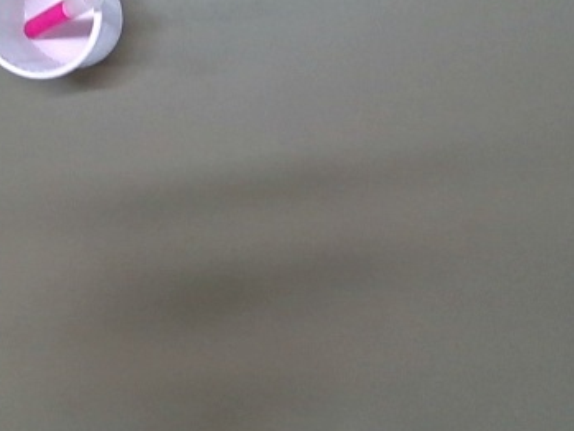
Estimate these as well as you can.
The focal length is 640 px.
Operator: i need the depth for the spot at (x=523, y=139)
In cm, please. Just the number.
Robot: 56.3
